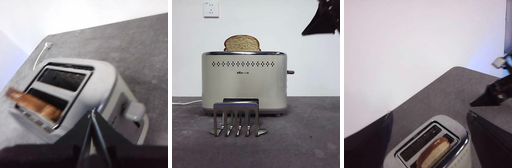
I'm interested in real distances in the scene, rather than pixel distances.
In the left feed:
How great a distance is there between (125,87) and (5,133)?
577 mm

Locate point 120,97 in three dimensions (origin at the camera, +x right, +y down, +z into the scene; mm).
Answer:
(54, 20, 230)

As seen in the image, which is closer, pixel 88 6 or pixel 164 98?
pixel 164 98

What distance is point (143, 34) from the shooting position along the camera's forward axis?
51.6 cm

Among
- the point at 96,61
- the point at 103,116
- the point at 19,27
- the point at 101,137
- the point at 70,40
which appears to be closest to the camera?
the point at 101,137

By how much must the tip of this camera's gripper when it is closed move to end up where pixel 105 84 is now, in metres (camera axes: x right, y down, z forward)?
(0.023, -0.029, 0.099)

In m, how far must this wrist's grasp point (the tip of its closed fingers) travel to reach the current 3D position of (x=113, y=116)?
0.107

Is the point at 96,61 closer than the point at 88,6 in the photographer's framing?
Yes

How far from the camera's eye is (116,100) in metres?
0.224

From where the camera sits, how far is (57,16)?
0.827 metres

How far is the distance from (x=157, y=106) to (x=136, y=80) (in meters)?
0.098

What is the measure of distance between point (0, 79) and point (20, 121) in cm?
99.1

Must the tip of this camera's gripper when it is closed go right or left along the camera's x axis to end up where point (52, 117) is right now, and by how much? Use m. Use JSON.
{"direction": "left", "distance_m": 0.055}

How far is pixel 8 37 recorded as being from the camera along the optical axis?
1138 mm

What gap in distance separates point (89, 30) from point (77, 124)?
721 millimetres

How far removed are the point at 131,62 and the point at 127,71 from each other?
0.106 ft

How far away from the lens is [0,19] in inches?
43.69

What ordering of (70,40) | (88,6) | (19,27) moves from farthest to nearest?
(19,27) > (70,40) > (88,6)

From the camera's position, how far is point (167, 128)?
1.012 ft

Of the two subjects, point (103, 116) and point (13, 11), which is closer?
point (103, 116)

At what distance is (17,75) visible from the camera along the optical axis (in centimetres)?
92.8

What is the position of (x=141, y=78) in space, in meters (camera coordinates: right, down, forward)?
(0.153, -0.015, 0.416)

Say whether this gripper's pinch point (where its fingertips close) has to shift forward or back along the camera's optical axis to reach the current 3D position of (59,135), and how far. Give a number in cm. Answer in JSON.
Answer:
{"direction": "forward", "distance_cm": 8.9}

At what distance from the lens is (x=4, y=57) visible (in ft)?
3.757

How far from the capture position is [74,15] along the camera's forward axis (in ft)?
2.510

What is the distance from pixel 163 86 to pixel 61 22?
2.201ft

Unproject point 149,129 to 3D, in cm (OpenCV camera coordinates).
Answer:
(13.8, 9.7, 32.8)
